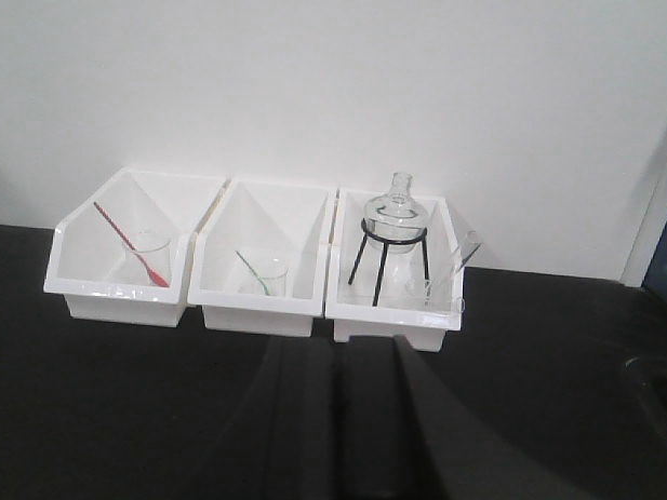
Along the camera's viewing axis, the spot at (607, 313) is 29 in out.
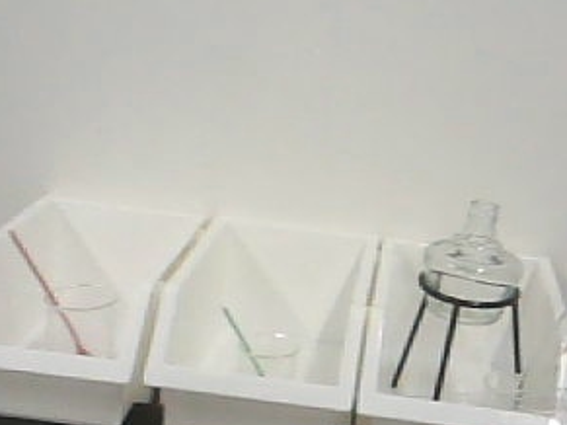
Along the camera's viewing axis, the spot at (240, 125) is 34 in out.
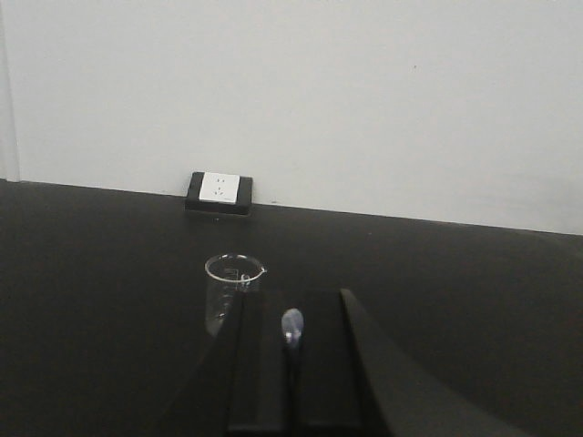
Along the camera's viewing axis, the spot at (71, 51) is 39 in out.
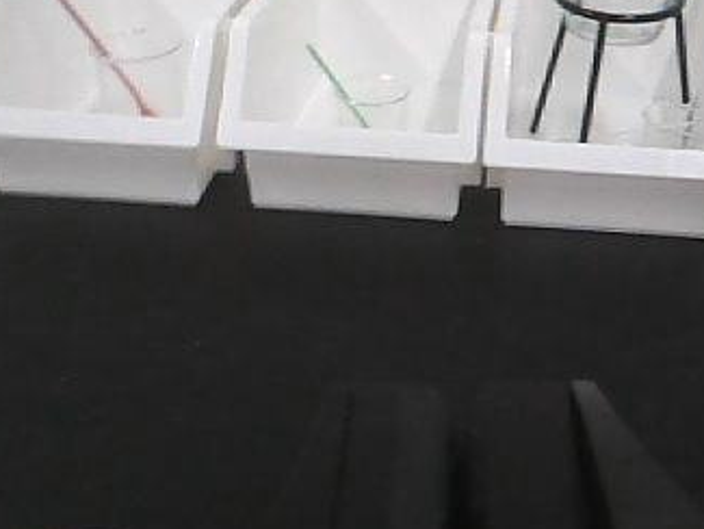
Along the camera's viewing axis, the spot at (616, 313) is 22 in out.
